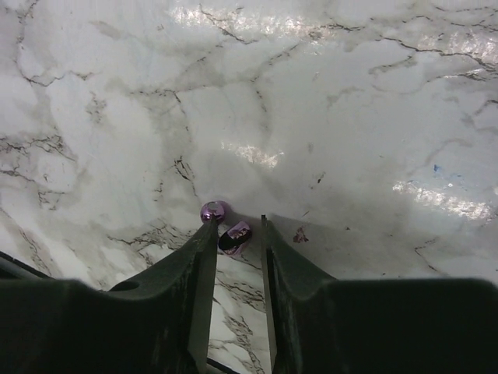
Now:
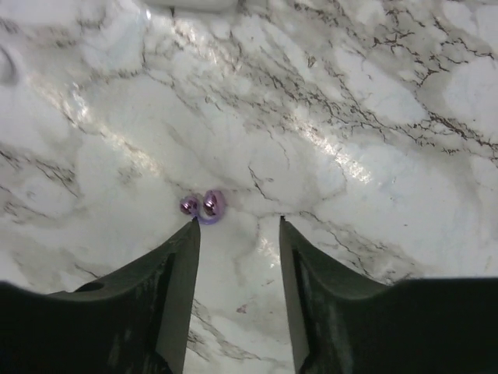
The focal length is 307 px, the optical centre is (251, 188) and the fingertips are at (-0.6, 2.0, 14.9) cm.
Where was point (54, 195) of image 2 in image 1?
[59, 168]
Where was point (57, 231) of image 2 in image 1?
[78, 204]
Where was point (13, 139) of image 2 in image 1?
[12, 127]
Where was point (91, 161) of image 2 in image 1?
[64, 114]
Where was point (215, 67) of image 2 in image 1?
out of view
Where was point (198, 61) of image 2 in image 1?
out of view
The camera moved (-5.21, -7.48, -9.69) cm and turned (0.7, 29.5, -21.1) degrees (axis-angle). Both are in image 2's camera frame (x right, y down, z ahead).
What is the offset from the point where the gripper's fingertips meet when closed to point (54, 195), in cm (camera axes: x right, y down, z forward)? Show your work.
In image 1: (59, 168)
Lens distortion: small
With the camera's turn undone = (59, 168) rotated by (-0.7, -29.5, 21.1) degrees = (-261, -2)
Disparity in x = -261 - 54 = -315 px
Pixels from centre = -261 - 251 = -512 px
Depth = (focal length × move right - pixels from centre × move ahead) / disparity = (307 × (-5.21) - (-512) × (-9.69)) / (-315) = (-1599.47 - 4961.28) / (-315) = -6560.75 / (-315) = 20.8 cm
Right of the camera ≈ -13.5 cm
Down from the camera ≈ 0.4 cm
From the fingertips = (right, down, depth) - fingertips = (-13.5, 0.4, 20.8) - (-0.6, 2.0, 14.9) = (-12.9, -1.6, 5.9) cm
Between the fingers? no
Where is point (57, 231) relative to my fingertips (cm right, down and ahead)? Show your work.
In image 1: (78, 204)
Lens distortion: small
With the camera's turn undone = (78, 204) rotated by (-0.7, -29.5, 21.1) degrees = (-241, 71)
Disparity in x = -241 - 57 = -298 px
Pixels from centre = -241 - 251 = -492 px
Depth = (focal length × move right - pixels from centre × move ahead) / disparity = (307 × (-5.21) - (-492) × (-9.69)) / (-298) = (-1599.47 - 4767.48) / (-298) = -6366.95 / (-298) = 21.4 cm
Right of the camera ≈ -13.7 cm
Down from the camera ≈ 3.0 cm
From the fingertips = (right, down, depth) - fingertips = (-13.7, 3.0, 21.4) - (-0.6, 2.0, 14.9) = (-13.1, 1.0, 6.5) cm
Between the fingers? no
